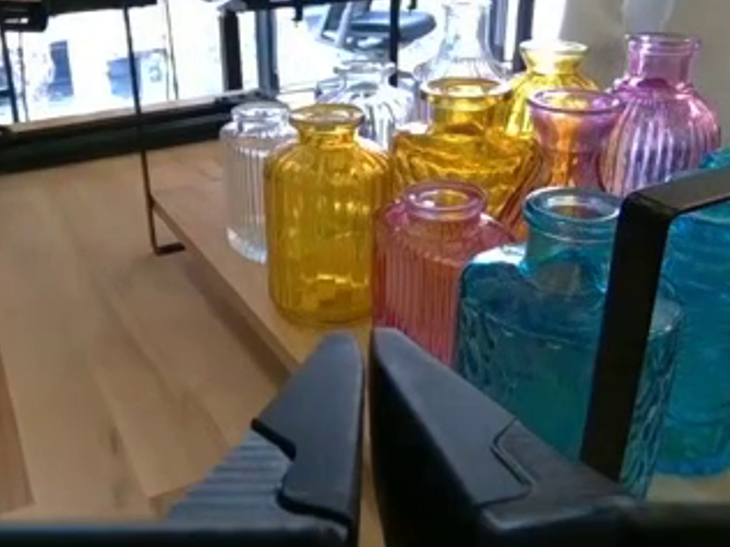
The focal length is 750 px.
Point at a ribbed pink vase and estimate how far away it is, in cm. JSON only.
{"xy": [664, 137], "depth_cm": 30.9}
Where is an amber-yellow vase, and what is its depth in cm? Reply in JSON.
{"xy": [326, 190], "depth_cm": 33.7}
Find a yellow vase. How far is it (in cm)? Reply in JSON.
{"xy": [550, 56], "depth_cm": 39.4}
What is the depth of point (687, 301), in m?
0.230
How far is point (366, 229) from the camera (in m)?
0.344
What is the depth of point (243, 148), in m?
0.410
